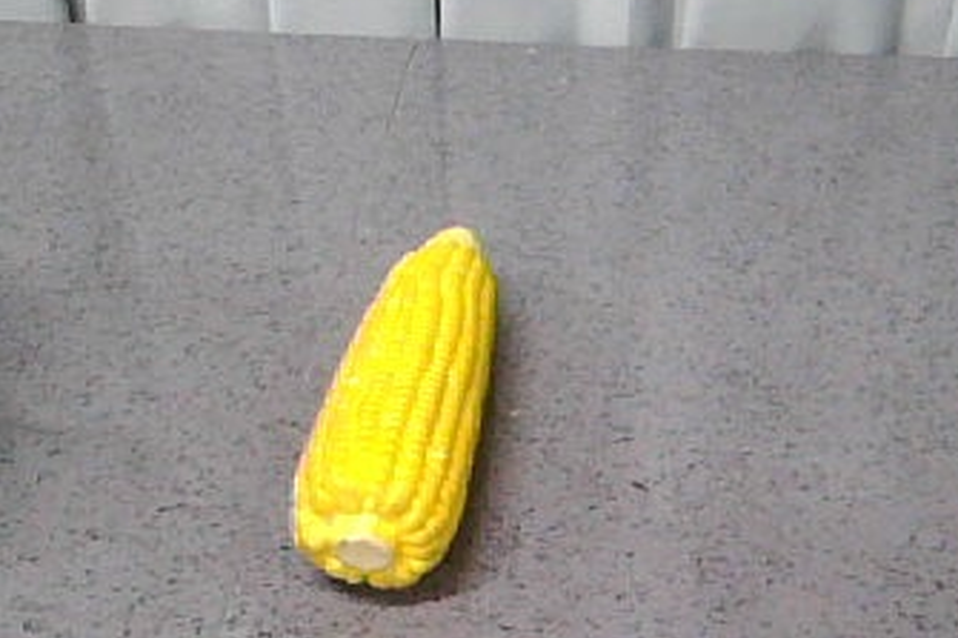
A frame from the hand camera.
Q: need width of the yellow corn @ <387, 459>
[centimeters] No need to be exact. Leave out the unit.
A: 5
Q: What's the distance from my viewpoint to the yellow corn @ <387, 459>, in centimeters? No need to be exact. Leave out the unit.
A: 41
